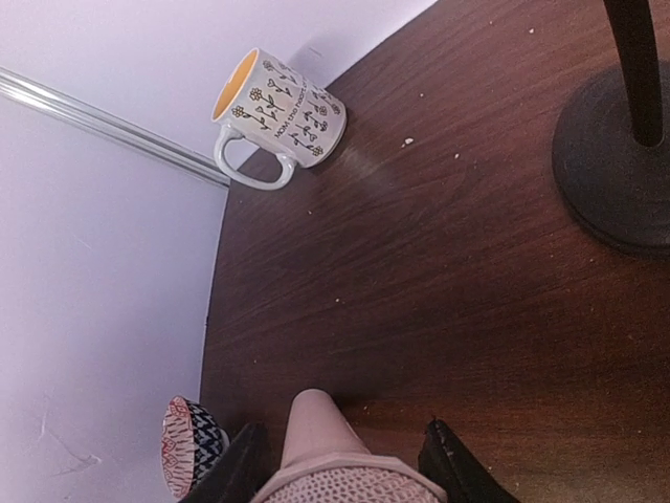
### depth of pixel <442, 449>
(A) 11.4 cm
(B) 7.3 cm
(B)

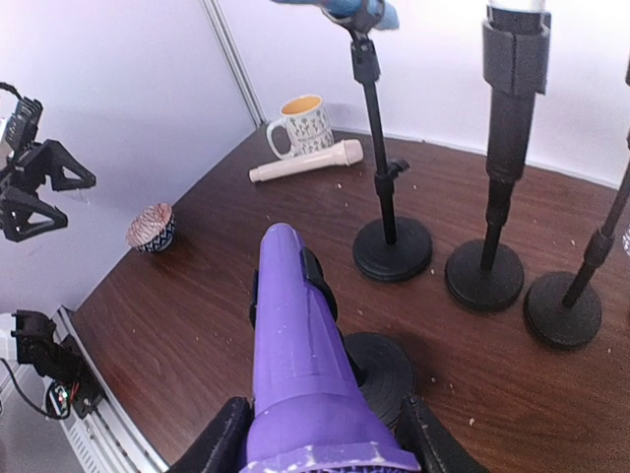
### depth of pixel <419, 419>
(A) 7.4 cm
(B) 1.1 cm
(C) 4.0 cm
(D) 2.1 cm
(A)

